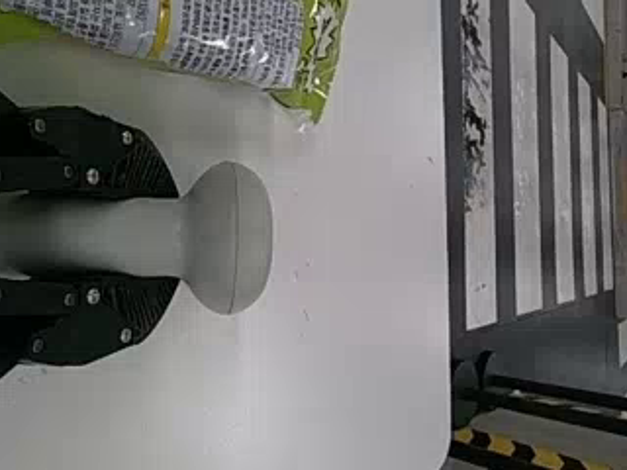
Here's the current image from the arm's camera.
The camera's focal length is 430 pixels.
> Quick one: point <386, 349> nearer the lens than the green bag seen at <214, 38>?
Nope
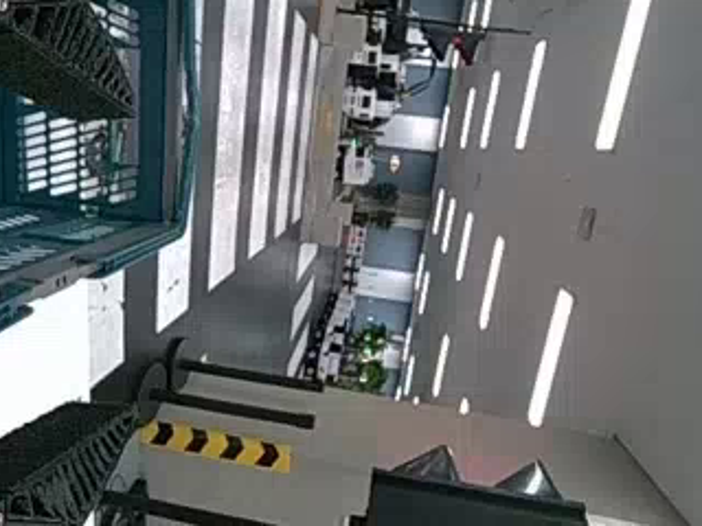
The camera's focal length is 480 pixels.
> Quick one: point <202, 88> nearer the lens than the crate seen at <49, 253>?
Nope
